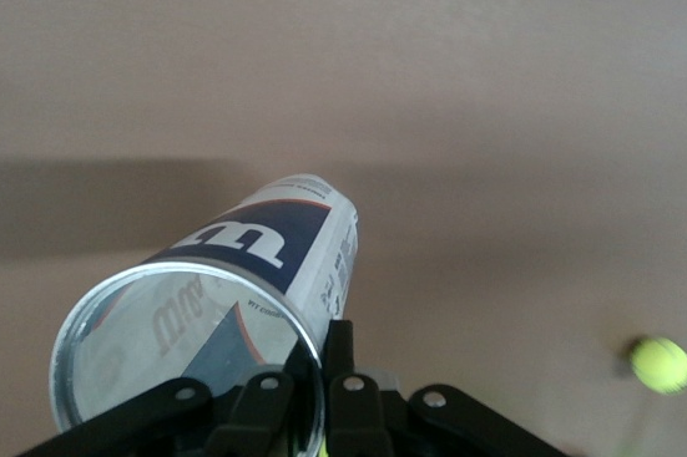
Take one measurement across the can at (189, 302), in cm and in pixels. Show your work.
True size ≈ 6.9 cm
Edges: (97, 285), (327, 329)
Size in the image = sqrt((327 - 97)^2 + (329 - 285)^2) = 234 px
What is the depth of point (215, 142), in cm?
40.4
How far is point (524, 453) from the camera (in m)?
0.093
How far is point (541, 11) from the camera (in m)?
0.471
